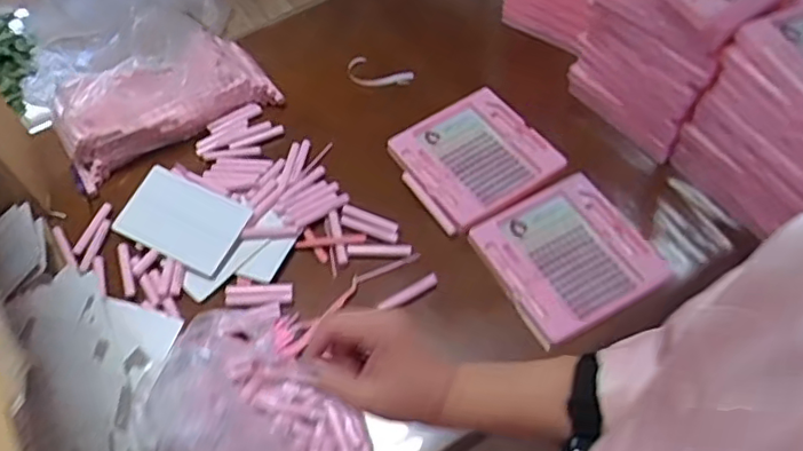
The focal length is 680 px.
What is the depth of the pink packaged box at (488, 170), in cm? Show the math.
Endpoints: (418, 198), (537, 131)
Actual size: about 19.8 cm
Size in the image = sqrt((537 - 418)^2 + (198 - 131)^2) = 137 px
Distance = focal length * actual size / size in the image = 680 * 19.8 / 137 = 98.3 cm
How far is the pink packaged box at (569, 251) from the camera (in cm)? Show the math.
Endpoints: (527, 198), (609, 317)
Actual size: about 18.9 cm
Size in the image = sqrt((609 - 527)^2 + (317 - 198)^2) = 145 px
Distance = focal length * actual size / size in the image = 680 * 18.9 / 145 = 88.6 cm
